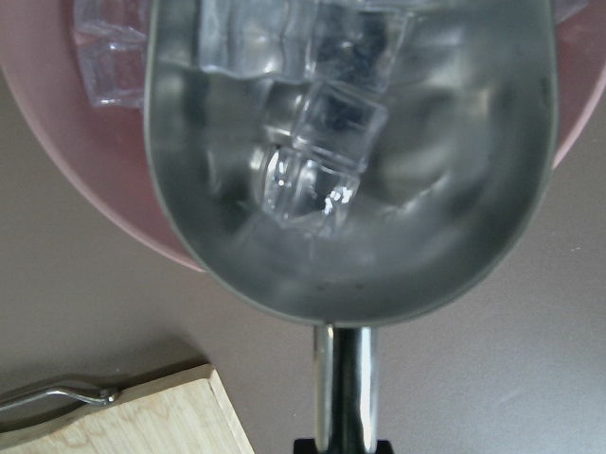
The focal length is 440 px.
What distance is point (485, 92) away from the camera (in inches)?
5.28

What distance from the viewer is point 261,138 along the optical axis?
0.14m

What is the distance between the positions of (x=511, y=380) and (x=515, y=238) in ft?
0.65

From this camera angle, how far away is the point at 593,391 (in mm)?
291

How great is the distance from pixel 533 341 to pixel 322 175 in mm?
222

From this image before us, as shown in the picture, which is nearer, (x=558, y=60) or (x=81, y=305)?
(x=558, y=60)

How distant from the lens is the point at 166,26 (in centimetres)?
12.4

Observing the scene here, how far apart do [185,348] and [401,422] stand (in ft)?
0.49

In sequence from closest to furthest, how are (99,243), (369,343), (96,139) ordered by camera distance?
(369,343) → (96,139) → (99,243)

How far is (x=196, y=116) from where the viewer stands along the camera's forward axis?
0.13 meters

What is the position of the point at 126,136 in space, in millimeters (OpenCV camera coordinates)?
(-69, -35, 170)

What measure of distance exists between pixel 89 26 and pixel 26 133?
0.338ft

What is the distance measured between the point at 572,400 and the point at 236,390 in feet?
0.73

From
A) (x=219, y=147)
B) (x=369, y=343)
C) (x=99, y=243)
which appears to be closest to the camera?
(x=369, y=343)

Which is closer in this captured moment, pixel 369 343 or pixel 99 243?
pixel 369 343

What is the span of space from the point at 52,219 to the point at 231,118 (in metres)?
0.17

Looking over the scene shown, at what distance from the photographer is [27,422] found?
0.28m

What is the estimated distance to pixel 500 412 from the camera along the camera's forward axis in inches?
11.50

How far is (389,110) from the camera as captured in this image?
13.5 cm

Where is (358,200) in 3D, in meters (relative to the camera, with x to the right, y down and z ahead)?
(0.017, -0.008, 0.134)

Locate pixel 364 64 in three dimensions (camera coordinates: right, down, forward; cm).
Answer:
(1.9, -5.0, 13.6)

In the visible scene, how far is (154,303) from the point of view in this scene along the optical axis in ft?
0.86
